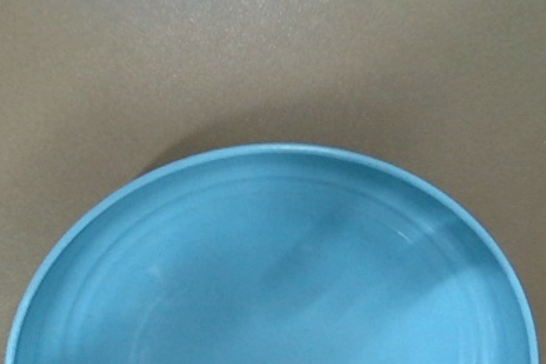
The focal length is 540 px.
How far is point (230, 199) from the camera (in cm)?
19.3
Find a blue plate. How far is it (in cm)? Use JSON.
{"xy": [310, 269], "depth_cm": 20.5}
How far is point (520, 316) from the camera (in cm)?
19.3
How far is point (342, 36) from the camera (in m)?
0.184
